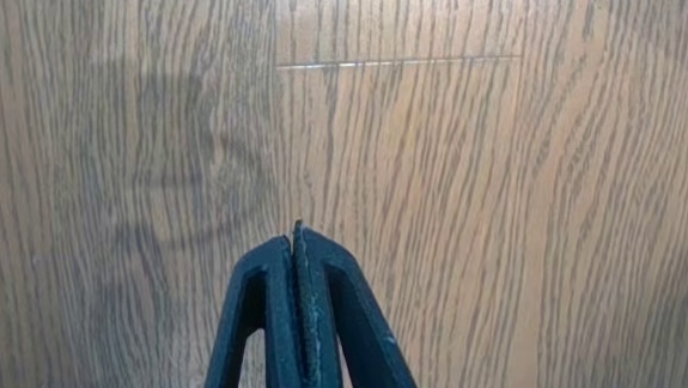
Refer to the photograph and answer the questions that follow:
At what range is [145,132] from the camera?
40.0 cm

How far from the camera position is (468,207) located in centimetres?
44.0

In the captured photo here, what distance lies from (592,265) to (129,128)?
27.3 cm

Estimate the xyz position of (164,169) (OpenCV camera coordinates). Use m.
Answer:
(-0.097, -0.013, 0.407)

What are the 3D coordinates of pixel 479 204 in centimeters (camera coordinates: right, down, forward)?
(7.1, 0.7, 44.0)

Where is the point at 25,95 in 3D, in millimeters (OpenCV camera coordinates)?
(-165, -52, 385)

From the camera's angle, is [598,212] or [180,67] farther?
[598,212]

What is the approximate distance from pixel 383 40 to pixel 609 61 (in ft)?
0.390

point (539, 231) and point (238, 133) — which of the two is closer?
point (238, 133)

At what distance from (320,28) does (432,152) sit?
0.293 feet

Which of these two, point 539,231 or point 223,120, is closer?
point 223,120

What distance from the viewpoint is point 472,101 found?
0.423m

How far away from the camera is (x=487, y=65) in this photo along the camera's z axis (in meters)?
0.419

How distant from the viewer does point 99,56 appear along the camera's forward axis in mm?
385

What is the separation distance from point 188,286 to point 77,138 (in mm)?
102

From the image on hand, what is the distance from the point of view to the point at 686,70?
43.8 centimetres

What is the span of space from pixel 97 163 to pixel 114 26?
0.232ft

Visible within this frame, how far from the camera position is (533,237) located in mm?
453

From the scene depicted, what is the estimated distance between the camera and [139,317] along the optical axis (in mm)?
429

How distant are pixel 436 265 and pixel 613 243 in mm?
102

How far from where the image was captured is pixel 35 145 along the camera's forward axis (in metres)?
0.392
